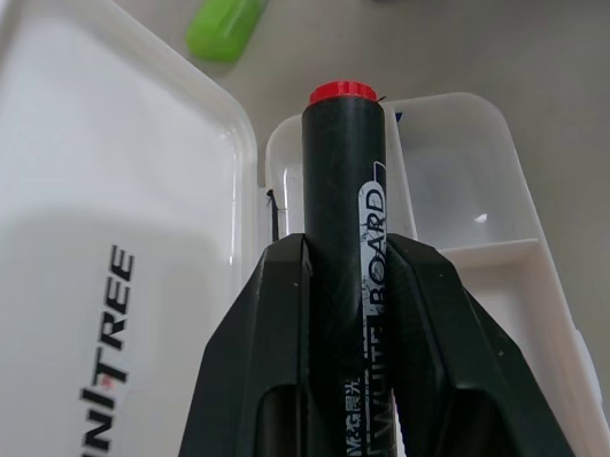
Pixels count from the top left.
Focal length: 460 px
Range to the red marker at (340, 277) in centimetres? approximately 8.5 centimetres
I'm trying to figure out if the surface at (538, 342) or the surface at (18, 56) is closer to the camera. Which? the surface at (18, 56)
Determine whether the surface at (45, 231) is located at a distance greater than 8 centimetres from the camera. (Y/N) Y
Estimate the distance from the camera to the surface at (568, 315). Answer in centimetres. approximately 14.8 centimetres
